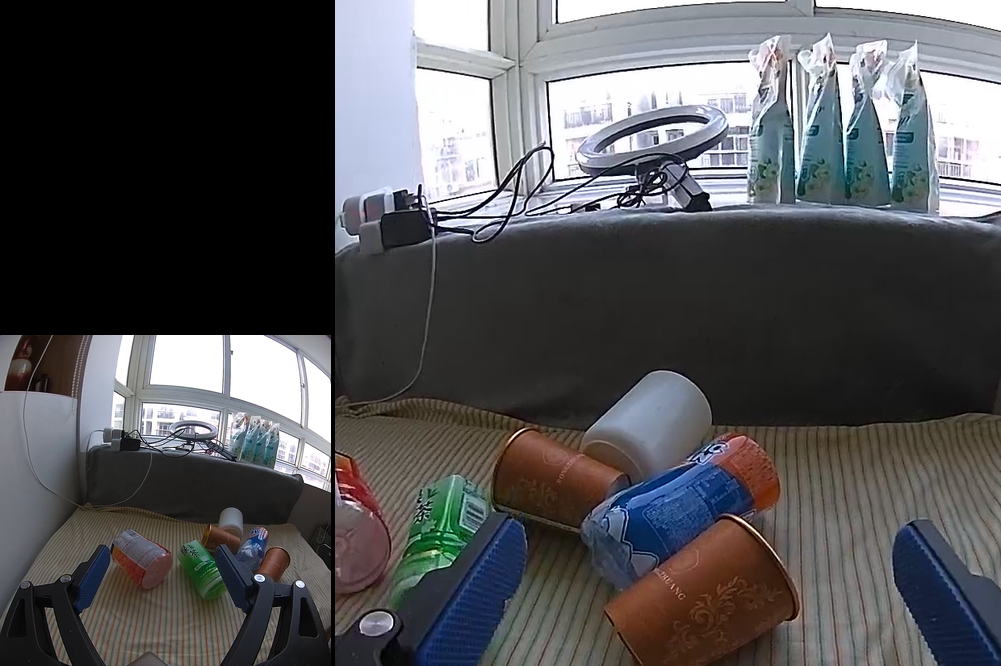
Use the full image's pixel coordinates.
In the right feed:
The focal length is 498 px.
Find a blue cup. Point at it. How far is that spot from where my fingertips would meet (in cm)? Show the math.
Where the fingertips would meet: at (710, 525), depth ≈ 12.9 cm
Blue cup: at (678, 502), depth ≈ 28.6 cm
Forward = object depth − fingertip depth = 28.6 − 12.9 = 15.7 cm
Right of the fingertips ≈ -1.7 cm
Down from the fingertips ≈ 3.1 cm
Straight-line distance = √(forward² + right² + down²) = √(15.7² + (-1.7)² + 3.1²) = 16.1 cm
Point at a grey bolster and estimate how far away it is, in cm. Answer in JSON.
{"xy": [686, 313], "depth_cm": 46.7}
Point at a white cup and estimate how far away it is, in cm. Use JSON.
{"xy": [650, 418], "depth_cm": 36.4}
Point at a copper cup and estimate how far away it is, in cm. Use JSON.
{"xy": [703, 611], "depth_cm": 21.9}
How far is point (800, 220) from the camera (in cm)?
43.0
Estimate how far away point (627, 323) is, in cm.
47.6
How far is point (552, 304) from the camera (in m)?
0.476
